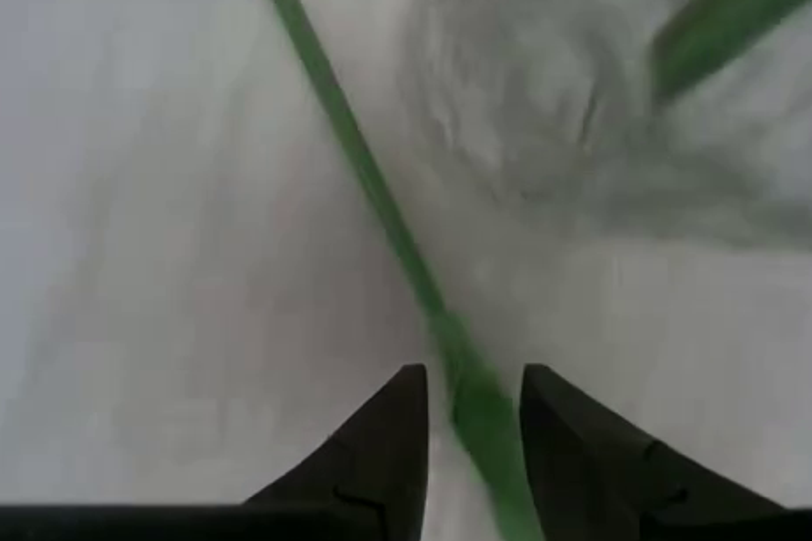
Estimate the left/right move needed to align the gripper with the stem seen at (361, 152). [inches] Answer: 0.9 in to the left.
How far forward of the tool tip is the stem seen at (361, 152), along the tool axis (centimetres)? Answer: 2.3 cm more.
